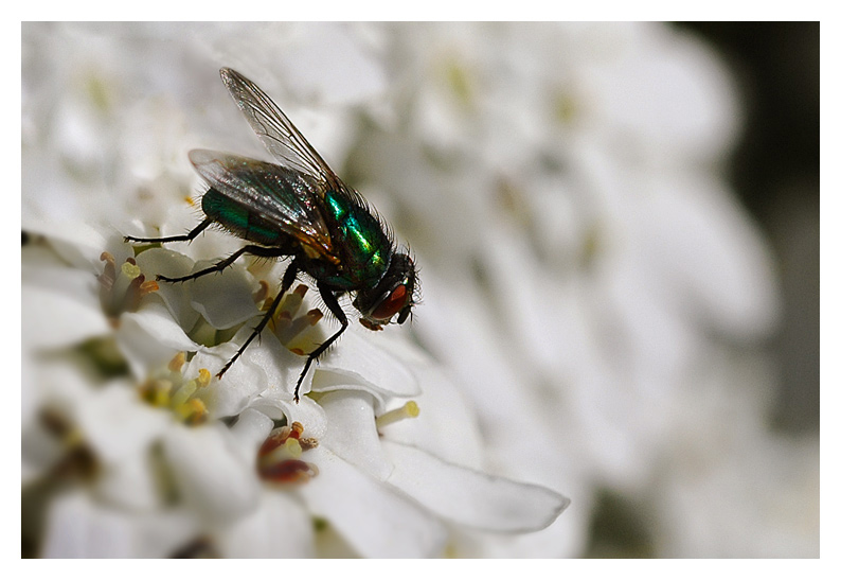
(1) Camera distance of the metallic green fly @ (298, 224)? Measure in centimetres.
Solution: 5.0 centimetres from the camera.
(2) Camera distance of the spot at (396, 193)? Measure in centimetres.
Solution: 6.4 centimetres from the camera.
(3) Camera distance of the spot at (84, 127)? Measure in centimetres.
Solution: 5.6 centimetres from the camera.
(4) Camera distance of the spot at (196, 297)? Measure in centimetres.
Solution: 4.8 centimetres from the camera.
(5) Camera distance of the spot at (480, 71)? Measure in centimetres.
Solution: 6.7 centimetres from the camera.
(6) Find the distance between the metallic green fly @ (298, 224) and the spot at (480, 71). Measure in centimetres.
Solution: Best guess: 2.0 centimetres.
